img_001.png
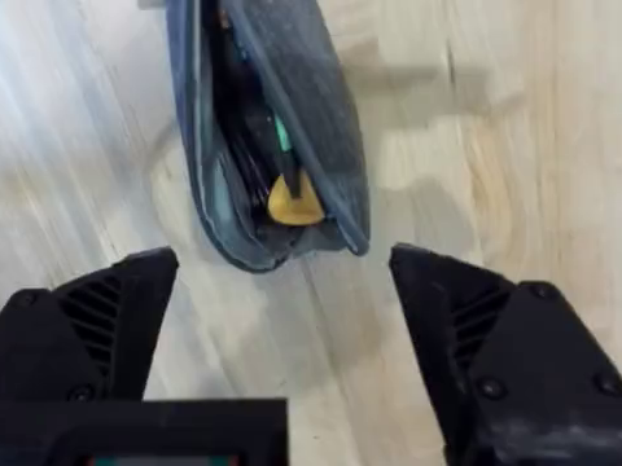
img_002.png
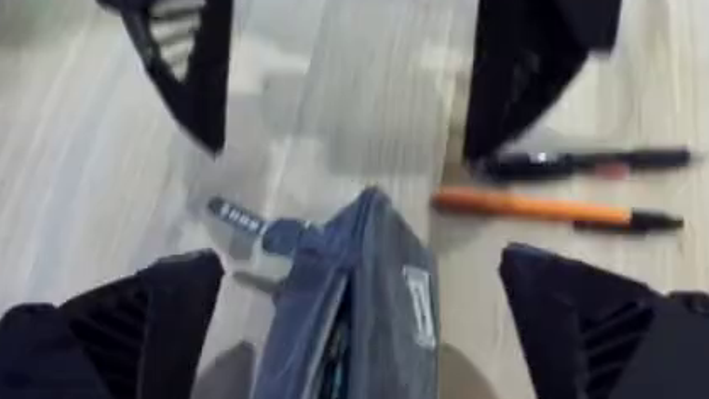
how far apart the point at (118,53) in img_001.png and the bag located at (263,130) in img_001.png About 5 inches
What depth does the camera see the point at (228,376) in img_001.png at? About 16 inches
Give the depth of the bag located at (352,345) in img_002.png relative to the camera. About 9 inches
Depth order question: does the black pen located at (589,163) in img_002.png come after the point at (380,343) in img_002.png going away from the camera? Yes
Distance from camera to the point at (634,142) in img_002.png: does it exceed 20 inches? No
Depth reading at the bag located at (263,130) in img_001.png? About 12 inches
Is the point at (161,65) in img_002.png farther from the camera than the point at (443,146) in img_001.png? No
